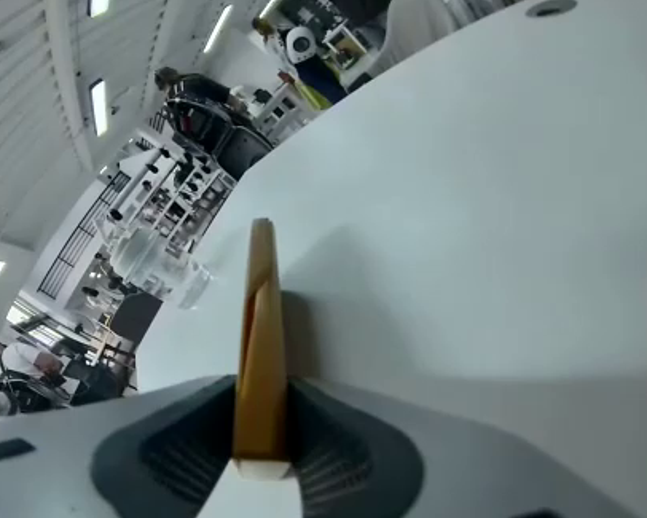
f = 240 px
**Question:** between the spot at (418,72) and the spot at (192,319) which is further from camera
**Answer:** The spot at (192,319)

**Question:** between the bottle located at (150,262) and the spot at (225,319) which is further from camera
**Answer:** The bottle located at (150,262)

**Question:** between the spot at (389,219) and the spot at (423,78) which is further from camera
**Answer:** The spot at (423,78)

